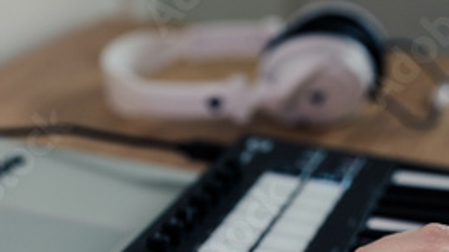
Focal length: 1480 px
The segment joining the headphone headband at pixel column 175, row 49 and the cable at pixel column 128, row 140 has a length of 17.9cm.
Of the two, the headphone headband at pixel column 175, row 49 and the cable at pixel column 128, row 140, the one nearest the camera is the cable.
